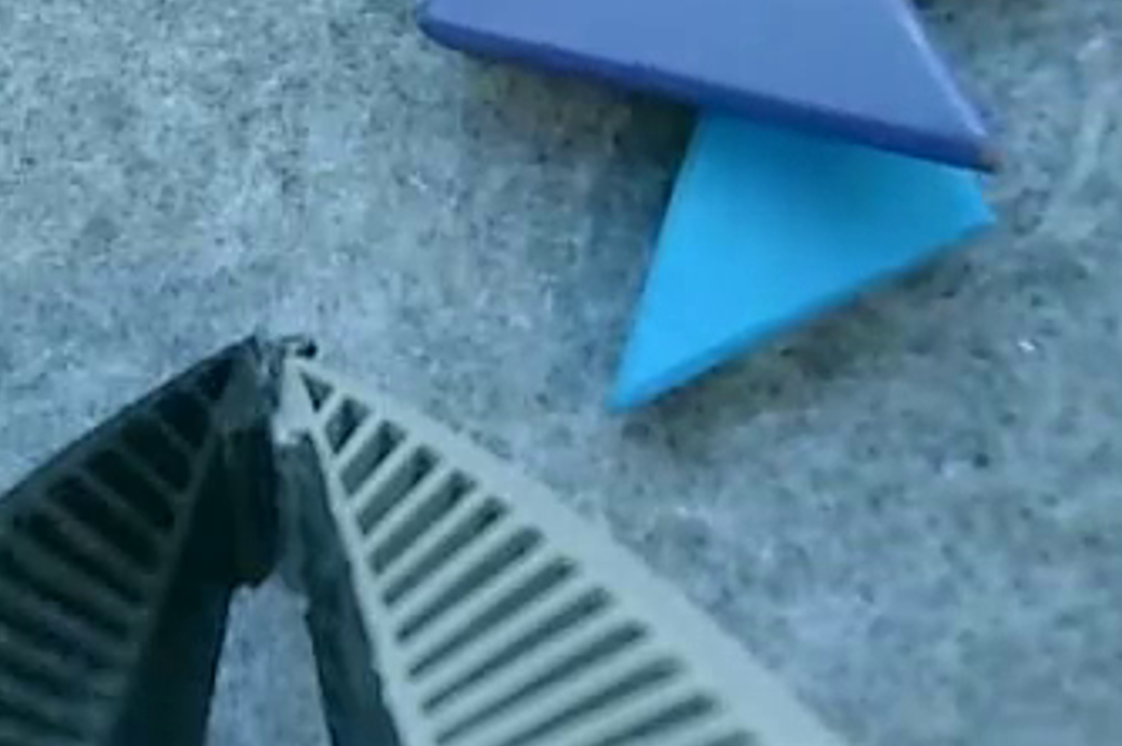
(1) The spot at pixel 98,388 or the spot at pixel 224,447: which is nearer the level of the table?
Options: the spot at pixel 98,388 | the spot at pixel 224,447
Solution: the spot at pixel 98,388
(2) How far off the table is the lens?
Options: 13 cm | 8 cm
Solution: 13 cm
